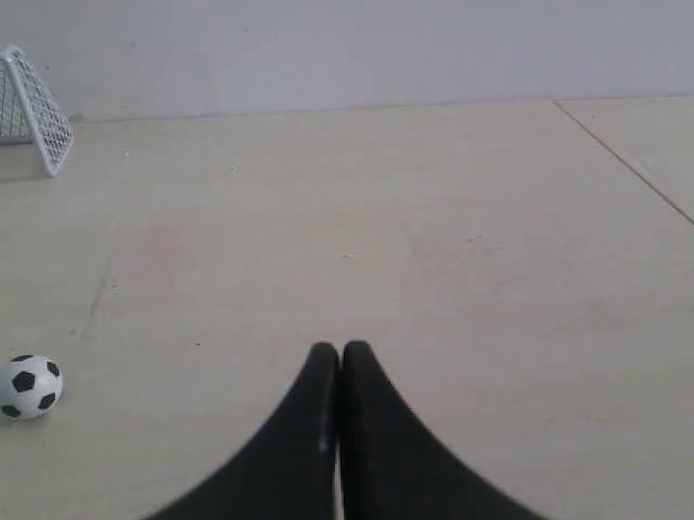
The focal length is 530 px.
To center the ball @ x=29, y=387 on the gripper's axis, what sideways and vertical motion is required (metres)?
0.172 metres to the left / 0.110 metres down.
I need the approach-axis distance from the fingertips to the ball @ x=29, y=387. Answer in metres.
0.151 metres.
